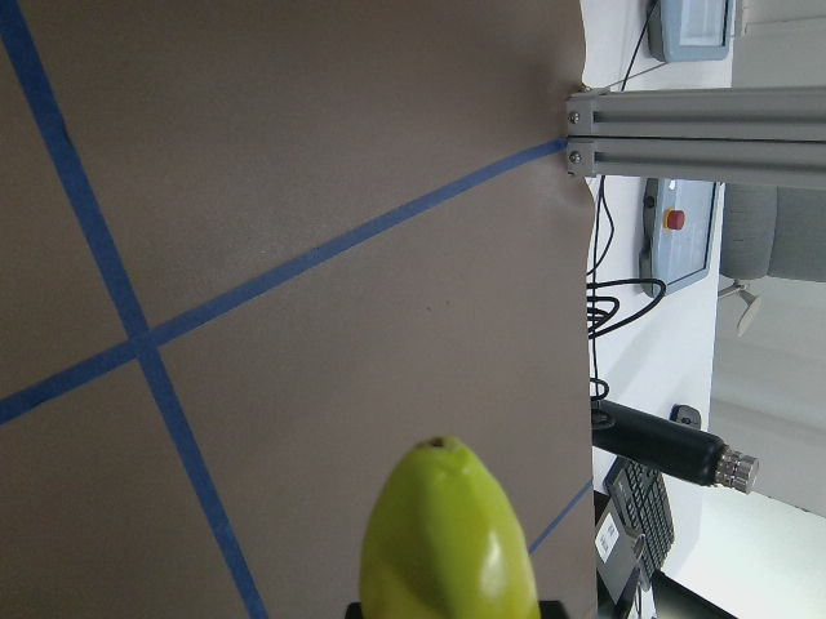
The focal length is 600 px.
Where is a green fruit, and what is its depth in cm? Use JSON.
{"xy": [443, 551], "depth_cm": 13.9}
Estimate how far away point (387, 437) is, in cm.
42.1
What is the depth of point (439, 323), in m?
0.435
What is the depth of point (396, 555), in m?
0.145
